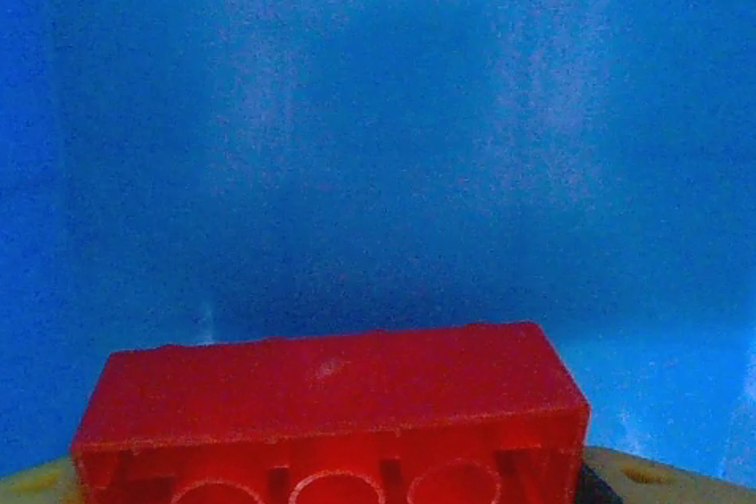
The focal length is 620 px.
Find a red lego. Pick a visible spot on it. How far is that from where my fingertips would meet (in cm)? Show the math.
Where the fingertips would meet: at (340, 484), depth ≈ 9.3 cm
Red lego: at (265, 468), depth ≈ 8.3 cm
Ahead = object depth - fingertip depth = 8.3 - 9.3 = -1.0 cm
Right of the fingertips ≈ -1.0 cm
Down from the fingertips ≈ -0.6 cm
Distance = sqrt(ahead^2 + right^2 + down^2) = sqrt((-1.0)^2 + (-1.0)^2 + (-0.6)^2) = 1.5 cm
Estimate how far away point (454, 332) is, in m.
0.092
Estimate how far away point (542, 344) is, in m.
0.088
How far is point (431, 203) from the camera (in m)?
0.112
